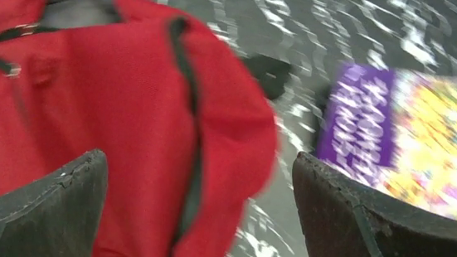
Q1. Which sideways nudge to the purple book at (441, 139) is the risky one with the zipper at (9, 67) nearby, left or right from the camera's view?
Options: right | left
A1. left

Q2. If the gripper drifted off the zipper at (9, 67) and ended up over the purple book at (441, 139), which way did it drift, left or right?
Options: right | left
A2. right

